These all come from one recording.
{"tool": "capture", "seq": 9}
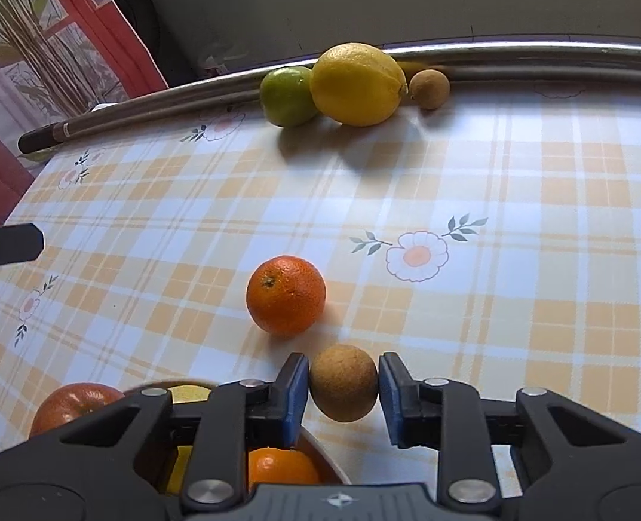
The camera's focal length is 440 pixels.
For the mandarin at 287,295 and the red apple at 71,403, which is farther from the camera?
The mandarin
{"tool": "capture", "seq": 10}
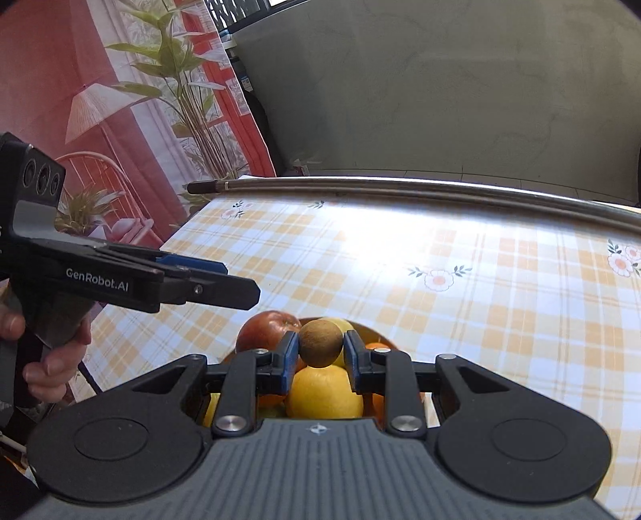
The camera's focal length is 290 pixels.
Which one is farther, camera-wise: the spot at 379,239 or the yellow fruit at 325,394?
The spot at 379,239
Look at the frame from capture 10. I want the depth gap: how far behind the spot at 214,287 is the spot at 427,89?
Approx. 95.8 cm
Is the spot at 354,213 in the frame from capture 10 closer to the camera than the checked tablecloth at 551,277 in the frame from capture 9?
Nope
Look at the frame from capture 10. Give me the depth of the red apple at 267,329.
Approx. 22.6 cm
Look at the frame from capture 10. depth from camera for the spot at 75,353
Approx. 14.4 cm
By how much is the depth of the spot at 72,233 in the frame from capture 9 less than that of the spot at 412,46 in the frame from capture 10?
63.4 cm
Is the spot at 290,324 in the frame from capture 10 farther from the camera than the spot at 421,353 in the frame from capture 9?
Yep
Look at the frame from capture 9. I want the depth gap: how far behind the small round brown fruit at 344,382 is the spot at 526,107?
Approx. 12.6 cm
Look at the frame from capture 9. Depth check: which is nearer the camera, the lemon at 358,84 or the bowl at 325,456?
The bowl
